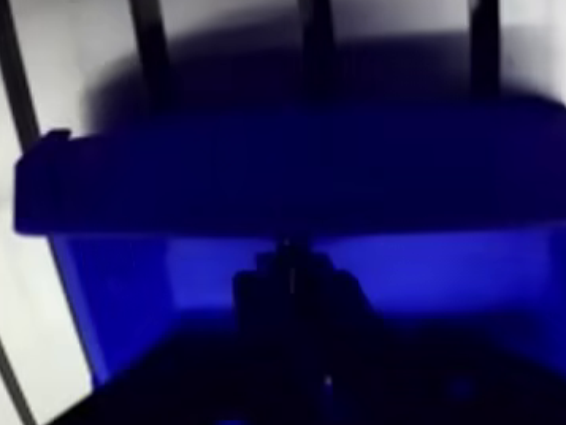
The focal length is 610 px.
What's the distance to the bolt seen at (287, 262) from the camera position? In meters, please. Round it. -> 0.17
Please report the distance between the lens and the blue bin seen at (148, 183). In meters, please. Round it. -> 0.14
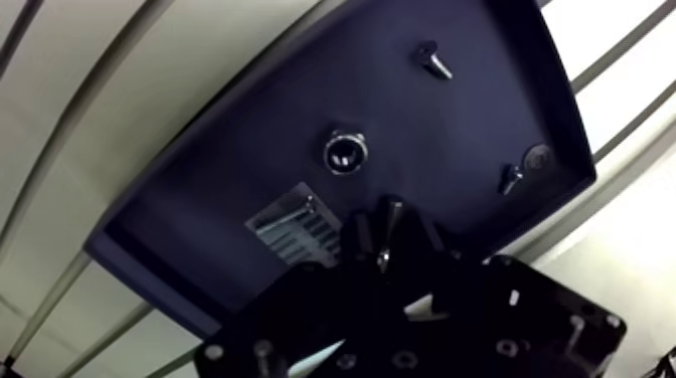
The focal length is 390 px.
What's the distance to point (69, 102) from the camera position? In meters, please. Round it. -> 0.15
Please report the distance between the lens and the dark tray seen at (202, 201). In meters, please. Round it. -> 0.17
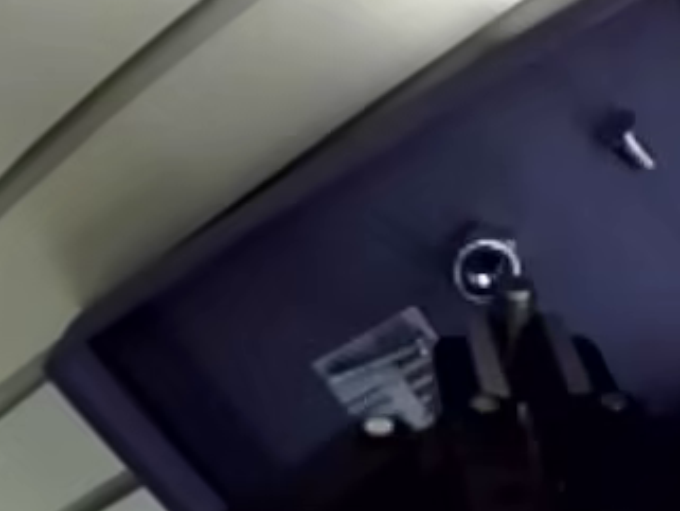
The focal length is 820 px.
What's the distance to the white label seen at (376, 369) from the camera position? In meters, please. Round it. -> 0.24
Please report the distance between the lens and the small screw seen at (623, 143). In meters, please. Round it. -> 0.20
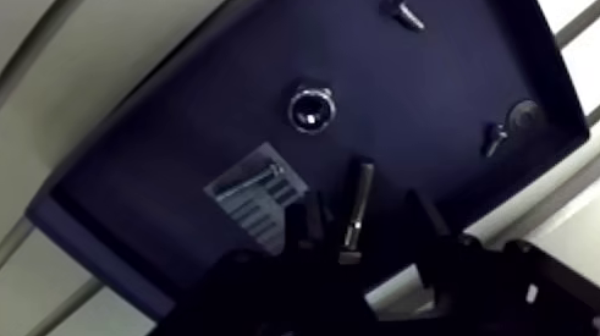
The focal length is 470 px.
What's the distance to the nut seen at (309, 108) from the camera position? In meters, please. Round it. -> 0.18
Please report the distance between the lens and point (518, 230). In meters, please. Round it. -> 0.23
